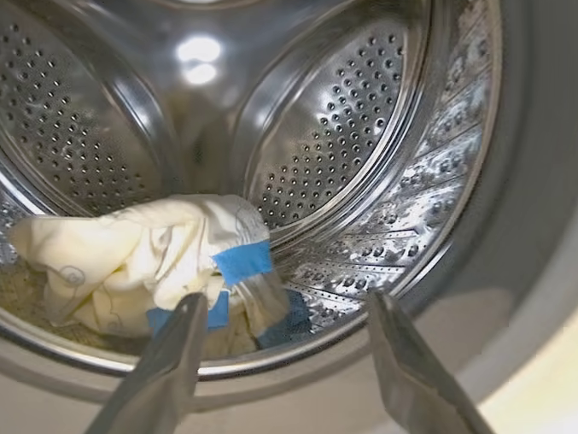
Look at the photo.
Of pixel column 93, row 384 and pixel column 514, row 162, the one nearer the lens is pixel column 514, row 162.
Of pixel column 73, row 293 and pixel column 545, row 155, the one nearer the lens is pixel column 545, row 155.
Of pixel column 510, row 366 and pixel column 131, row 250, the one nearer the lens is pixel column 510, row 366.
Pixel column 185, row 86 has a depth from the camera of 18.8 in.
